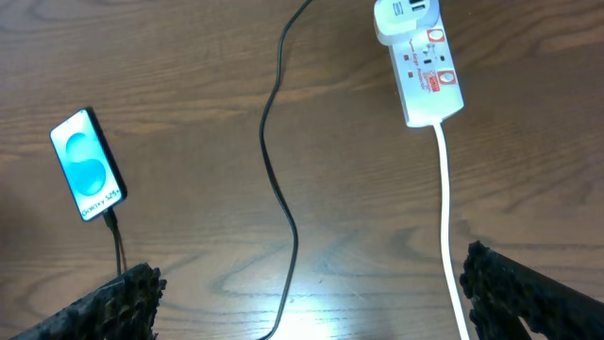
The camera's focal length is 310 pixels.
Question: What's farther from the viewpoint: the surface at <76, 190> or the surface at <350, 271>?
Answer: the surface at <76, 190>

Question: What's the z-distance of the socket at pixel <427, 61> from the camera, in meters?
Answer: about 0.358 m

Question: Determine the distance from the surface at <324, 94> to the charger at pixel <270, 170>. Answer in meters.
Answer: about 0.121 m

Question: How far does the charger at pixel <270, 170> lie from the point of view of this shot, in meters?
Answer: about 0.401 m

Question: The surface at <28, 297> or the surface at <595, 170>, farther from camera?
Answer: the surface at <28, 297>

